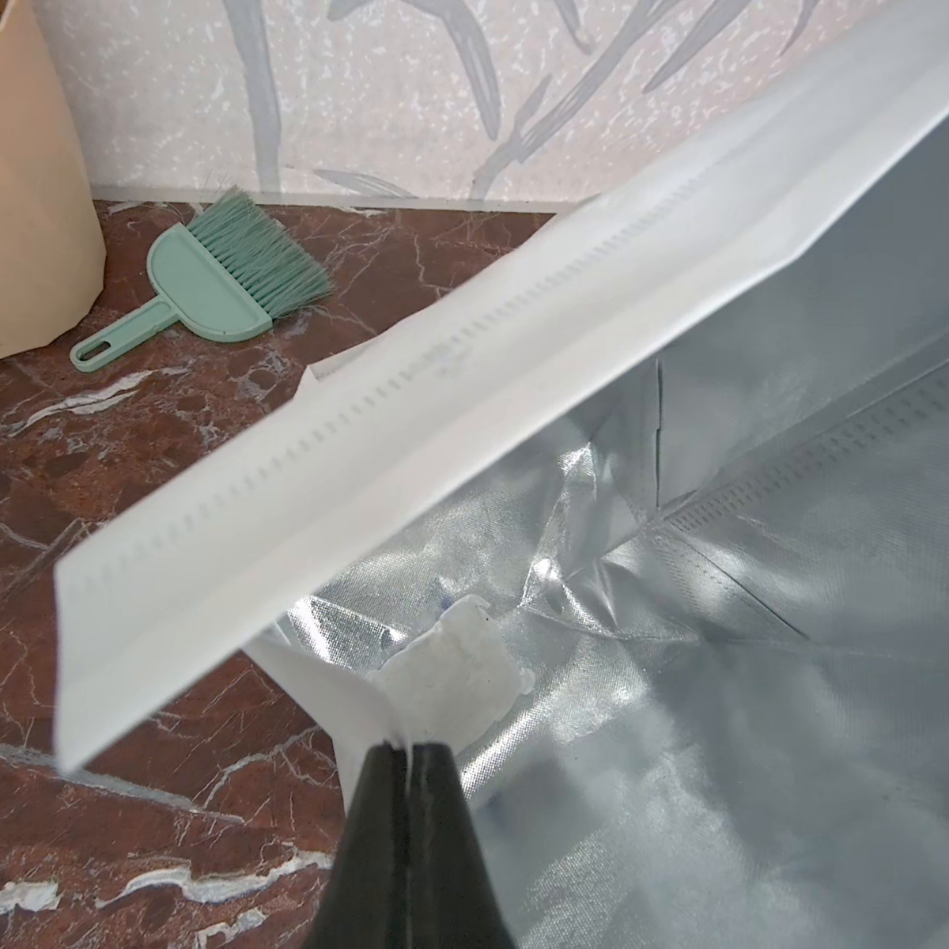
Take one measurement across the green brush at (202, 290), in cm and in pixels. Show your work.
Real size: about 18.9 cm
Opposite edges: (81, 369), (287, 235)
Apparent size = sqrt((287 - 81)^2 + (369 - 235)^2) = 246 px
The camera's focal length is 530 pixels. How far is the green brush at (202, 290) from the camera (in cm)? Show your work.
Distance = focal length * real size / apparent size = 530 * 18.9 / 246 = 40.7 cm
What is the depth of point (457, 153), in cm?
50.3
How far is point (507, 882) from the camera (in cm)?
28.3
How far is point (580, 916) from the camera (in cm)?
27.9
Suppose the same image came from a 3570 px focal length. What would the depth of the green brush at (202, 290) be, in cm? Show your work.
Distance = focal length * real size / apparent size = 3570 * 18.9 / 246 = 274.3 cm
